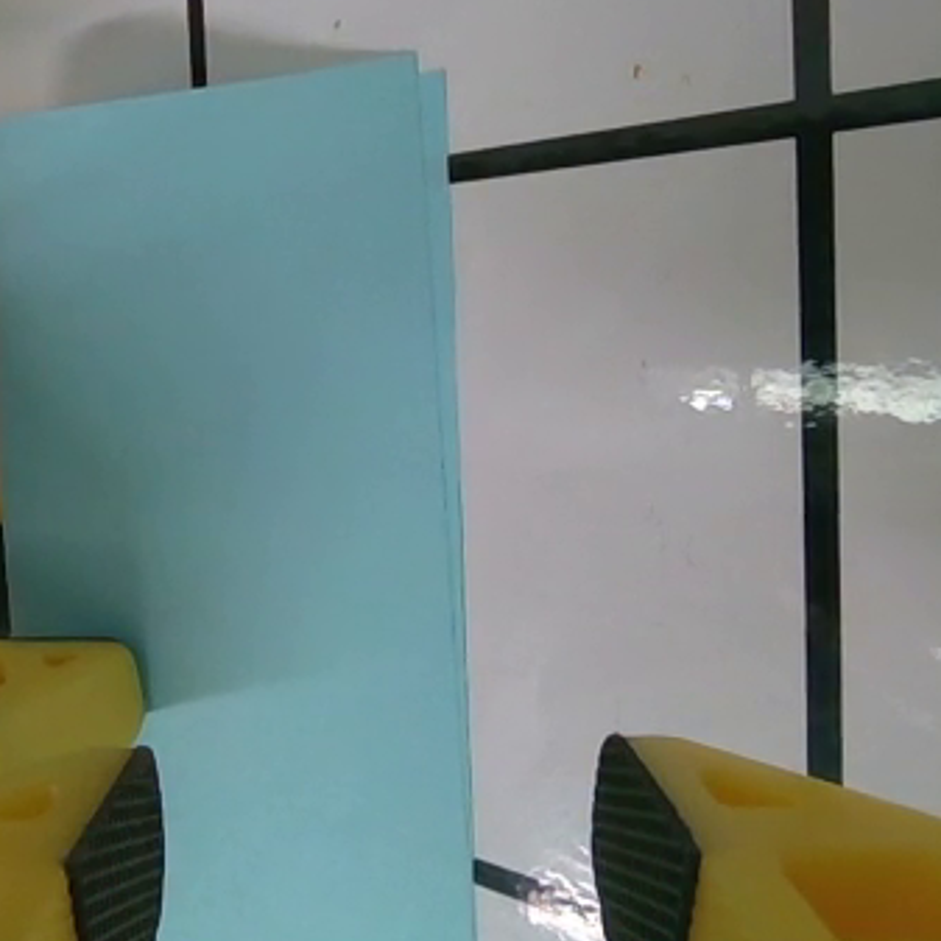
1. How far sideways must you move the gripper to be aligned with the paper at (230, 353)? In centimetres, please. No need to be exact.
Left by 2 cm.
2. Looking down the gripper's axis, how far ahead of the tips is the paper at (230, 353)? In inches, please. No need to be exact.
4 in.
